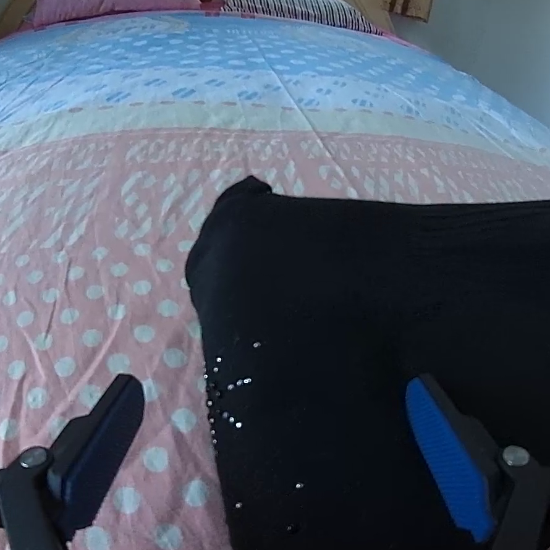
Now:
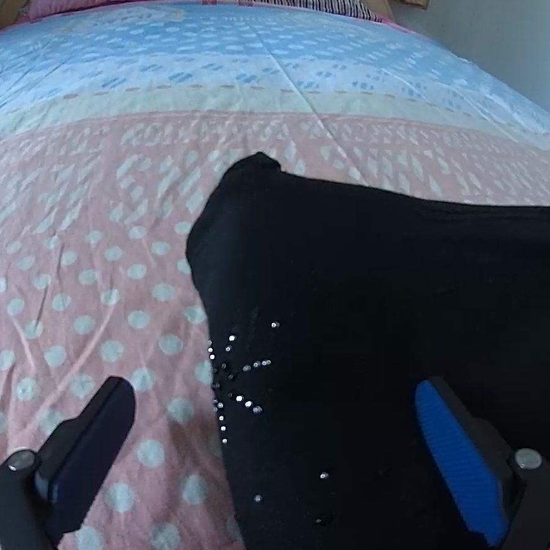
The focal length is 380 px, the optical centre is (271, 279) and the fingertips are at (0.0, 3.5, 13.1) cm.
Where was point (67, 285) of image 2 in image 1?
[75, 299]
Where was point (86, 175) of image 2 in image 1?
[92, 191]
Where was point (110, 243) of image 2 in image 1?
[116, 259]
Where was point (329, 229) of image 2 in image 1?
[323, 253]
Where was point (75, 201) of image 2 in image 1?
[82, 216]
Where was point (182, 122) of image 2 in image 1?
[185, 140]
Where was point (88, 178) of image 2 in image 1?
[93, 193]
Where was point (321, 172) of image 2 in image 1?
[319, 191]
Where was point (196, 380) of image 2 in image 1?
[198, 391]
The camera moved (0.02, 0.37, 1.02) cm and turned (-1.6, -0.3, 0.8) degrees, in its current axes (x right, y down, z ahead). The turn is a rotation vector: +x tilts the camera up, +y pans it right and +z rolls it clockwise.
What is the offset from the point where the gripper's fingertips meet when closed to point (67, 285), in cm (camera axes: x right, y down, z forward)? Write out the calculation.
Match in image 1: (75, 299)
Lens distortion: too large to triangulate
Depth ~ 16.3 cm
Right of the camera ~ -9.8 cm
Down from the camera ~ 0.3 cm
Offset = (right, down, depth) - fingertips = (-9.8, 0.3, 16.3) - (0.0, 3.5, 13.1) = (-9.8, -3.2, 3.2) cm
Would the fingertips close on that exact spot? no
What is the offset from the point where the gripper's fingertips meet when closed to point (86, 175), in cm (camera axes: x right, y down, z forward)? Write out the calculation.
Match in image 1: (92, 191)
Lens distortion: too large to triangulate
Depth ~ 22.8 cm
Right of the camera ~ -12.5 cm
Down from the camera ~ -7.0 cm
Offset = (right, down, depth) - fingertips = (-12.5, -7.0, 22.8) - (0.0, 3.5, 13.1) = (-12.5, -10.5, 9.7) cm
Would the fingertips close on that exact spot? no
